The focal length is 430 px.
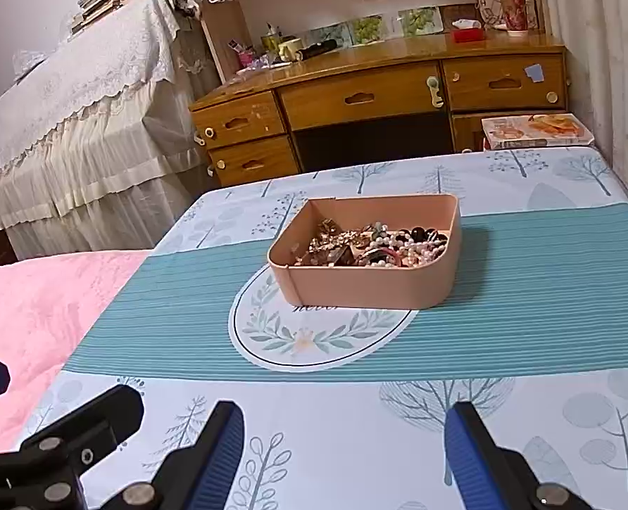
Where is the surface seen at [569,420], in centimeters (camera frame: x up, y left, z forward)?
(-10.8, -17.0, 23.4)

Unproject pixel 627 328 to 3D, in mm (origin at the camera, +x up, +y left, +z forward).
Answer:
(-53, -249, 273)

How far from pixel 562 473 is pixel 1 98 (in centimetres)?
279.2

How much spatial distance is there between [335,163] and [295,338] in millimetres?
1239

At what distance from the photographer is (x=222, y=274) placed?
0.523 meters

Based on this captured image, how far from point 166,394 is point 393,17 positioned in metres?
1.605

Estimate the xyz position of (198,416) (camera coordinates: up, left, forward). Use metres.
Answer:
(-0.136, 0.101, 0.341)

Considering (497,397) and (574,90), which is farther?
(574,90)

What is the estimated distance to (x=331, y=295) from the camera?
0.398 m

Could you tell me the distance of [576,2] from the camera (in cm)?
81.5

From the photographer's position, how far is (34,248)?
79.84 inches

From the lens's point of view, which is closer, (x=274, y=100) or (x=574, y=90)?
(x=574, y=90)

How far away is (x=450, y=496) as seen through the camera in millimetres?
223

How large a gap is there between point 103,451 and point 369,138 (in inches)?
58.11

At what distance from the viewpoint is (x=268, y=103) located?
1300 mm

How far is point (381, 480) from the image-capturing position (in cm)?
24.8

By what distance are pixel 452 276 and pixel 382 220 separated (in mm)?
128

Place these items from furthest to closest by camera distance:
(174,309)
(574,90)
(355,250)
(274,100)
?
1. (274,100)
2. (574,90)
3. (174,309)
4. (355,250)

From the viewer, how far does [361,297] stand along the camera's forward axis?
38.6 cm

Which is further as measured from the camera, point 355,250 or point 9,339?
point 9,339

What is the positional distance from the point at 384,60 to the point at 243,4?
34.90 inches

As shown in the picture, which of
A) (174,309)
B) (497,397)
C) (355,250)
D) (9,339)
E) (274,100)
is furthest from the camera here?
(274,100)

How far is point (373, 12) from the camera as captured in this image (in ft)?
4.923
